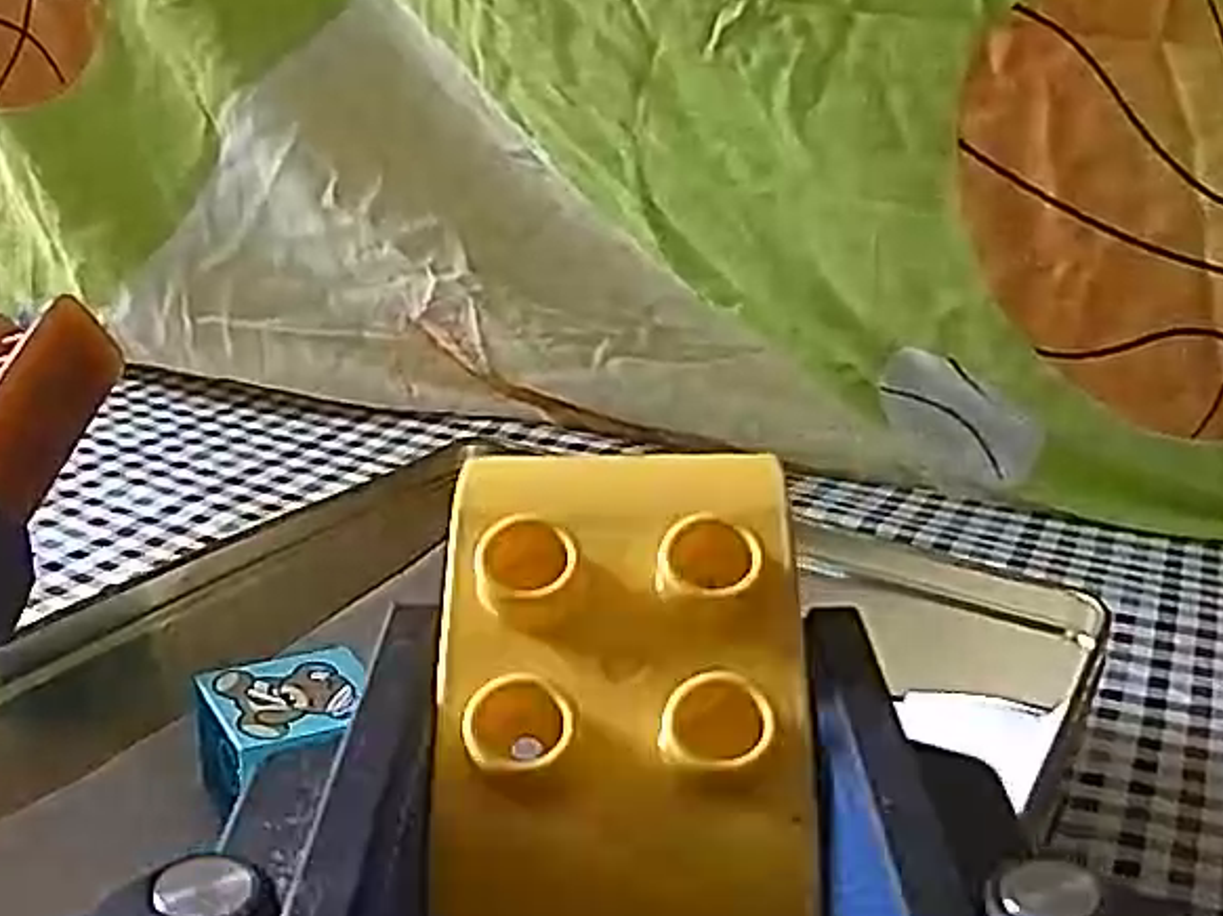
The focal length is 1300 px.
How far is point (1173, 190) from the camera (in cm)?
40.6
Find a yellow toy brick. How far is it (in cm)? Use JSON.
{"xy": [627, 849], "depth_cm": 9.5}
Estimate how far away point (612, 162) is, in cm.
48.7
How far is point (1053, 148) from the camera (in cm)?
41.8
